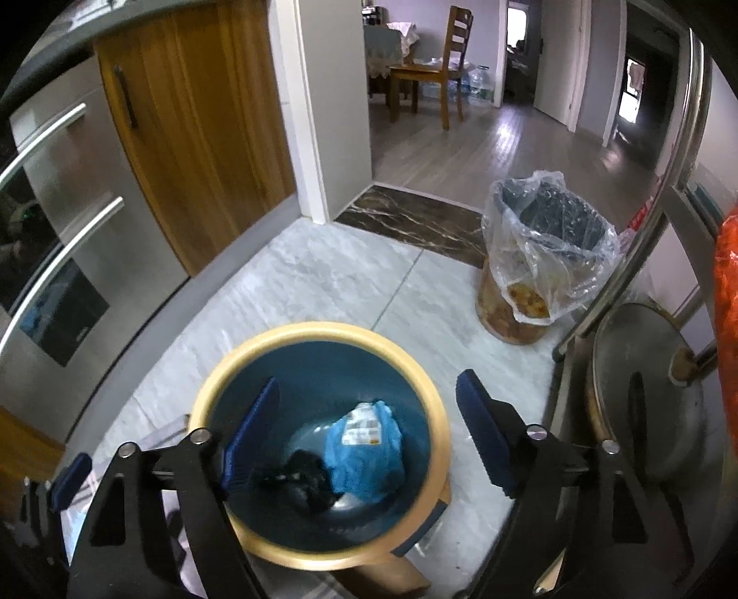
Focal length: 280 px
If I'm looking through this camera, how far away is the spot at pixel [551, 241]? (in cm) ~34.1 cm
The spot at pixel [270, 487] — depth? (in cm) ~32.8 cm
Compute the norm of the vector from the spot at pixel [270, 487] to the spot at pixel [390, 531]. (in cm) ~22.8 cm
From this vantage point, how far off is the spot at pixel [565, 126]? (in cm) ~203.3 cm
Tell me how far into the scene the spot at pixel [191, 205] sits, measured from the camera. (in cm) ~53.0 cm
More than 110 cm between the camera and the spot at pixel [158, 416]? no
